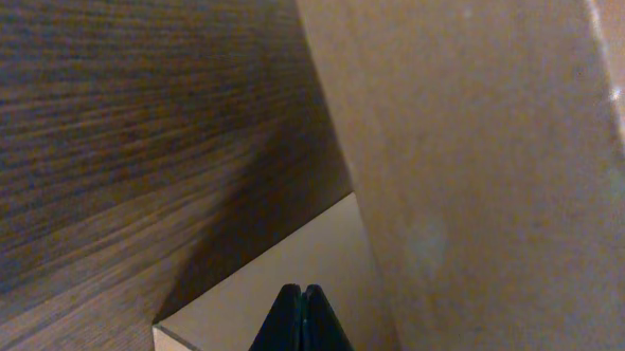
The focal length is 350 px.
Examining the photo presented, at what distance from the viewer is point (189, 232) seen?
0.415 ft

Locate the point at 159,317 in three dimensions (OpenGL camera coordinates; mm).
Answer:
(-55, -51, -122)

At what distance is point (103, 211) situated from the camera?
96 millimetres

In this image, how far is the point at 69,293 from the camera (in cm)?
9.2

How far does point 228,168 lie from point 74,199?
0.191 feet

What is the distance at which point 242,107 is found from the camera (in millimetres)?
138

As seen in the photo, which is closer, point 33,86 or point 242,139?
point 33,86

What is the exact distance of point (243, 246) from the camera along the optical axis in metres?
0.157

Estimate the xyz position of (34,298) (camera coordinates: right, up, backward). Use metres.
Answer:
(-0.070, -0.031, -0.084)

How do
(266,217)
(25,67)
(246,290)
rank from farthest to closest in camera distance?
(266,217) > (246,290) > (25,67)

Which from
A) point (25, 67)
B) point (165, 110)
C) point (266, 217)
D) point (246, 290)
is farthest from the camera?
point (266, 217)

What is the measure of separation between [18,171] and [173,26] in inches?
2.28

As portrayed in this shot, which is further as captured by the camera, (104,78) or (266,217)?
(266,217)

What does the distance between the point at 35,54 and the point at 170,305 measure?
90 mm

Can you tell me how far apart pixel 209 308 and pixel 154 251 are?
33 mm

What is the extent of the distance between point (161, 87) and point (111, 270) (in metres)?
0.058

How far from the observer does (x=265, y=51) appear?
14.4 centimetres

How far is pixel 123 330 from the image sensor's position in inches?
4.30

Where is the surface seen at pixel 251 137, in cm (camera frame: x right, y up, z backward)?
(-2.6, 1.6, -14.8)

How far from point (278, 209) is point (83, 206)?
98mm

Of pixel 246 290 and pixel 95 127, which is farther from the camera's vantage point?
pixel 246 290

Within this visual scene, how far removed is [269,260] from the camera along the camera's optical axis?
166 mm

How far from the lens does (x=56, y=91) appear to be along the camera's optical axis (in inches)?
3.16
